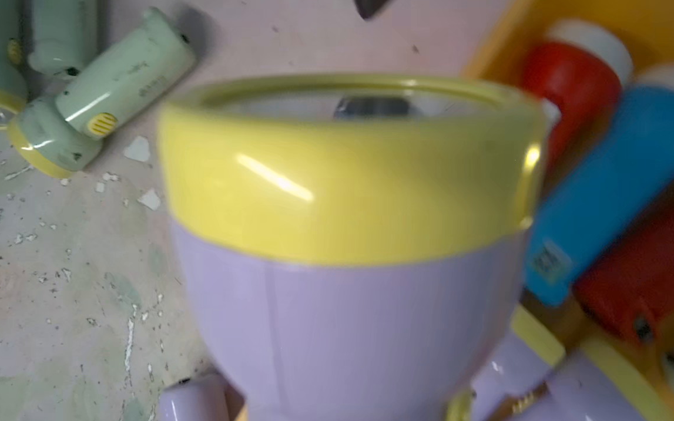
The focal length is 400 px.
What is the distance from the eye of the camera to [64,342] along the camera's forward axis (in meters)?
0.282

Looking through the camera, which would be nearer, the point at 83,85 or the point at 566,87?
the point at 566,87

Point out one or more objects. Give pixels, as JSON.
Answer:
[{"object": "lilac torch", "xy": [345, 297]}]

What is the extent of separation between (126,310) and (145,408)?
0.063 m

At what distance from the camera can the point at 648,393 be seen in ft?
0.541

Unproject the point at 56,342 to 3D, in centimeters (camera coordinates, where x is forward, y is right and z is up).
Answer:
(28.4, -20.1, -8.9)

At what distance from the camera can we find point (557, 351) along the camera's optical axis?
178mm

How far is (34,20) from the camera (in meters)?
0.274

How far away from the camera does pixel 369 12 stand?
0.859 ft

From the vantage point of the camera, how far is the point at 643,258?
183 mm

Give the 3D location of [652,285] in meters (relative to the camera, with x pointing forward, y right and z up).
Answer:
(0.178, 0.144, -0.032)

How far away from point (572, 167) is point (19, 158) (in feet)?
1.251

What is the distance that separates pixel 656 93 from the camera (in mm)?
187

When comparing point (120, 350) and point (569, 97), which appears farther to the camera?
point (120, 350)

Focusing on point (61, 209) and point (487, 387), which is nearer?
point (487, 387)

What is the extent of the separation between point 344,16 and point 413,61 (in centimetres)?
5.7

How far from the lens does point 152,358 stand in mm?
267

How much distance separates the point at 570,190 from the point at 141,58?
0.259 meters
